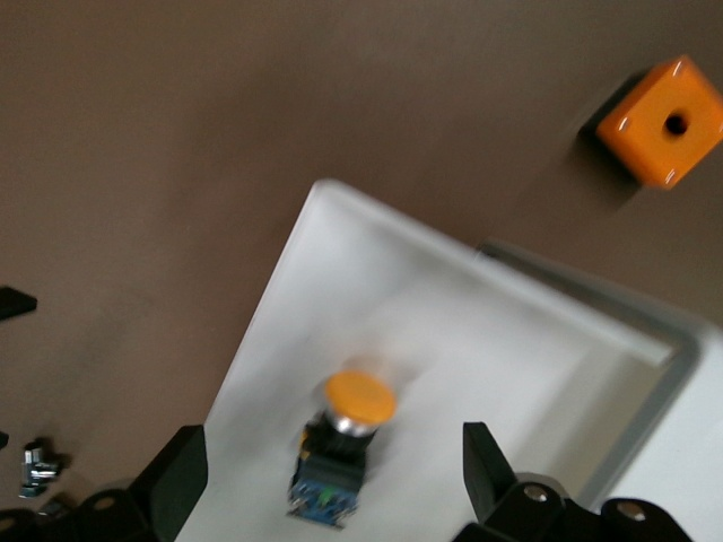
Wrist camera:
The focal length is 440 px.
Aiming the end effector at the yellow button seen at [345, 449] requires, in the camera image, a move down.
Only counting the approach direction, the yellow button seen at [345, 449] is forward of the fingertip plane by 6.5 cm.
